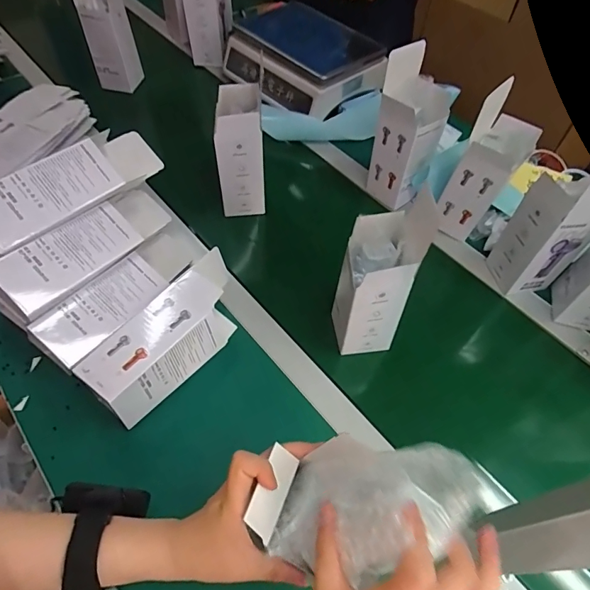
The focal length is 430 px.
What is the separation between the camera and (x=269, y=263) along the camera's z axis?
115.2cm

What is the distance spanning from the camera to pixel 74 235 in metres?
0.52

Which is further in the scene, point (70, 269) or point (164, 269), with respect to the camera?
point (164, 269)

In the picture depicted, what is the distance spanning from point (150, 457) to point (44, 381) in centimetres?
17.5

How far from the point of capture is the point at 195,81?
1003mm

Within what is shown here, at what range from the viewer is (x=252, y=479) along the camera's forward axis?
1.029ft

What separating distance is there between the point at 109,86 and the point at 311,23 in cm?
45.4

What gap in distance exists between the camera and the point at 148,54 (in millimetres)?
1021

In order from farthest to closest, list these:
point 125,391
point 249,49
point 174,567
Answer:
point 249,49, point 125,391, point 174,567

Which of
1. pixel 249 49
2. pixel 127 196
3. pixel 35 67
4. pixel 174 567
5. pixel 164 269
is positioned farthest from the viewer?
pixel 35 67

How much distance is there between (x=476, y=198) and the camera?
2.102 ft

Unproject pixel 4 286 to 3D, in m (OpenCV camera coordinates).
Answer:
(-0.327, -0.010, 0.482)

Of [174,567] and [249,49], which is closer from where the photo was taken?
[174,567]

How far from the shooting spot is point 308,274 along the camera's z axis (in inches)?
45.70

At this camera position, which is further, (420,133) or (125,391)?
(420,133)

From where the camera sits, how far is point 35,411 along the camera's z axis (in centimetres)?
53.8

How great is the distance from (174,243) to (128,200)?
0.10 m

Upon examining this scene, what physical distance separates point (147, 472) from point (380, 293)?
1.166 ft

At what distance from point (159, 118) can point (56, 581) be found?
89.4 centimetres

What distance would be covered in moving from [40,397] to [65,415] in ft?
0.15

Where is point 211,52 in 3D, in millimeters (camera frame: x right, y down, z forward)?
(-200, -584, 1028)

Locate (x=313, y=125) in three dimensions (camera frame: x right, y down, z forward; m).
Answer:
(0.036, -0.339, 0.854)

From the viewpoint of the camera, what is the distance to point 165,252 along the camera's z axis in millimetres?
679
